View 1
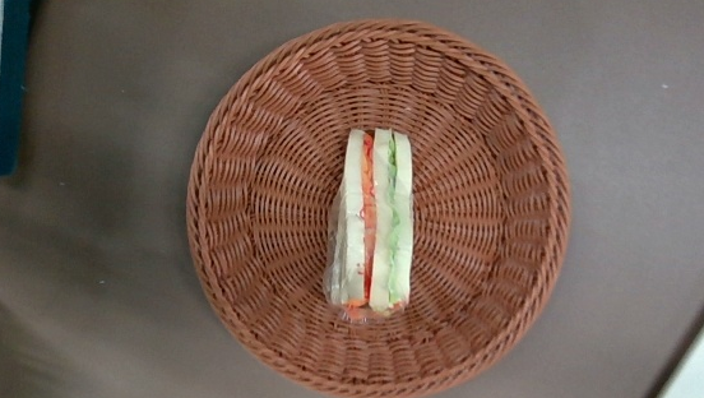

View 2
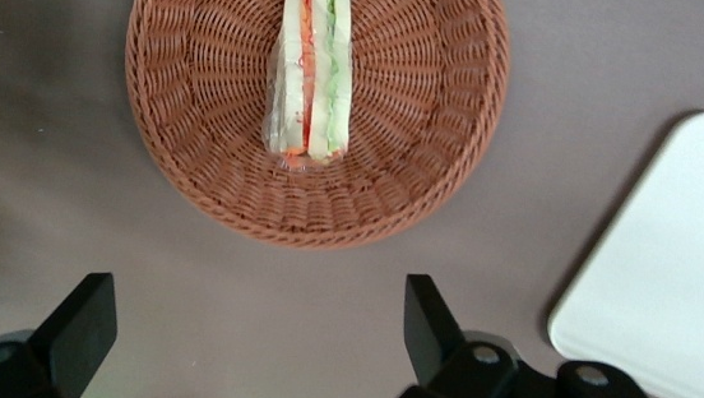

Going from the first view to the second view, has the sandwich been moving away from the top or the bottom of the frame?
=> the bottom
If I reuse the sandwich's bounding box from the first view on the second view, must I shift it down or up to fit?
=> up
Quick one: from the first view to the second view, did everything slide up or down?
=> up
